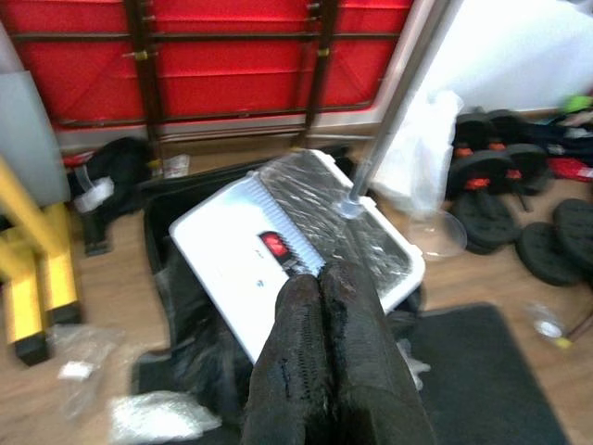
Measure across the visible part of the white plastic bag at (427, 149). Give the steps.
Real span: about 36.4 cm
Edge pixels: (398, 208), (455, 95)
Apparent span = sqrt((455 - 398)^2 + (208 - 95)^2) = 127 px
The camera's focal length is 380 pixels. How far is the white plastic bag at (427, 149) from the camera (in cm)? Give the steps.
Distance from the camera = focal length * real span / apparent span = 380 * 36.4 / 127 = 108.9 cm
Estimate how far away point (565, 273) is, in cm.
110.5
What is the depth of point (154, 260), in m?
0.672
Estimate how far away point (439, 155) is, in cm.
107.3
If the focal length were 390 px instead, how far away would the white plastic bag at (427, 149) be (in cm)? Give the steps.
Distance from the camera = focal length * real span / apparent span = 390 * 36.4 / 127 = 111.8 cm
